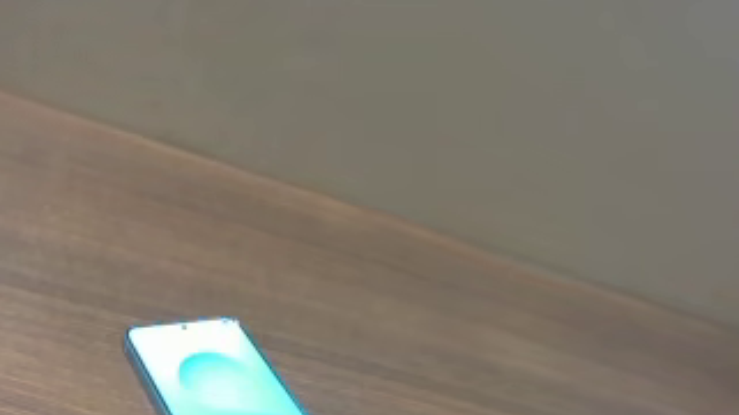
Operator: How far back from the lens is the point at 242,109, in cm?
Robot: Looks like 60.3 centimeters.
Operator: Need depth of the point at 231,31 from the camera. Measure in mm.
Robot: The depth is 574 millimeters.
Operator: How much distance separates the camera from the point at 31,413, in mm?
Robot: Close to 305 millimeters.
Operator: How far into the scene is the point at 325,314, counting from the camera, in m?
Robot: Close to 0.470 meters.
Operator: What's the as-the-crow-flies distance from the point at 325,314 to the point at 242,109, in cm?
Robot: About 21.1 centimeters apart.
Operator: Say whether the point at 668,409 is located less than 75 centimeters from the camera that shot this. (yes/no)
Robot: yes
